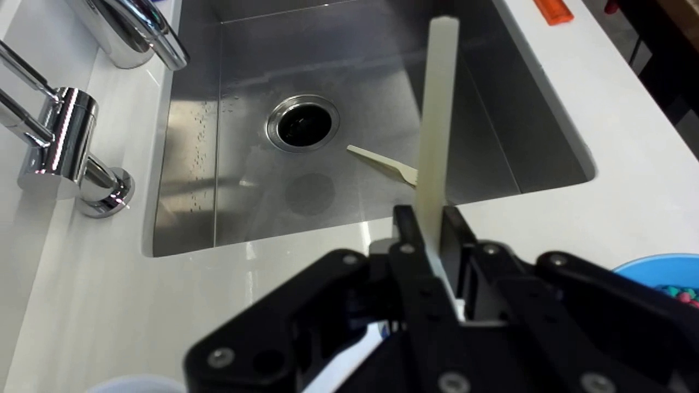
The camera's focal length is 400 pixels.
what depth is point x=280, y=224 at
Somewhere near 55 cm.
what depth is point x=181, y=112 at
Somewhere near 51 cm.
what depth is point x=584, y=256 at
Somewhere near 32 cm.
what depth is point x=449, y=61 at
Somewhere near 14 cm.
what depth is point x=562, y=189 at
Somewhere near 35 cm.
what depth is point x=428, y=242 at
Somewhere near 16 cm.
